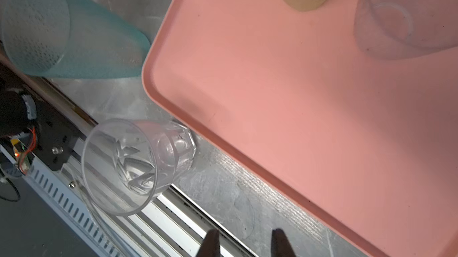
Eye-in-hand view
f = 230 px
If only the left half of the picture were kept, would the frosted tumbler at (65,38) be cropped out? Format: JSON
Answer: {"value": "no"}
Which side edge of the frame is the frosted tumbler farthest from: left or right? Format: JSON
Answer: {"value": "right"}
